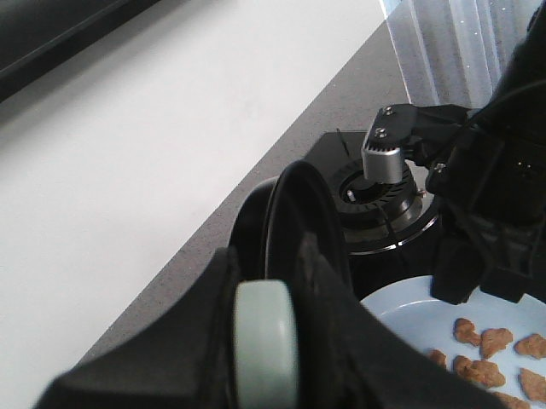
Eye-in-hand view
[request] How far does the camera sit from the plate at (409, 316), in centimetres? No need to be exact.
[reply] 34 centimetres
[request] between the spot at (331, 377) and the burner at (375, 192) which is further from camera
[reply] the burner at (375, 192)
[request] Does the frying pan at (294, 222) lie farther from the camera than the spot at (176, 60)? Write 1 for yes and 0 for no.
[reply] 0
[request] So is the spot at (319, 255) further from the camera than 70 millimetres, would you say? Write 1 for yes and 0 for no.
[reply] 1
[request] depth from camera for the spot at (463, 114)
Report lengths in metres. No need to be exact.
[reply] 0.28 metres
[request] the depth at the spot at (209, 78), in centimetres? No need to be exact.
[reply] 66 centimetres
